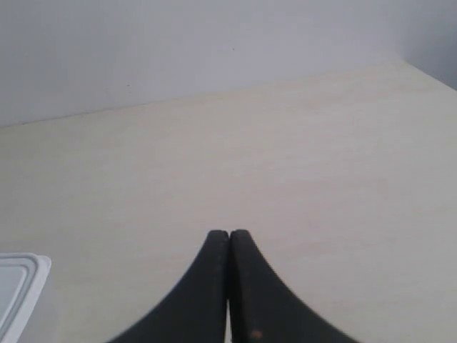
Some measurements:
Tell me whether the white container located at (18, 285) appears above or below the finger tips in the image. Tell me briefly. In the image, the white container located at (18, 285) is below the finger tips.
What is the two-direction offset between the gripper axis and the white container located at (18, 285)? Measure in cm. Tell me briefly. Shift 15.8 centimeters to the left and 11.3 centimeters down.
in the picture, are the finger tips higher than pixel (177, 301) Yes.
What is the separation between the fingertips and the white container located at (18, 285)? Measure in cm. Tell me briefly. 22.8 centimeters in a straight line.
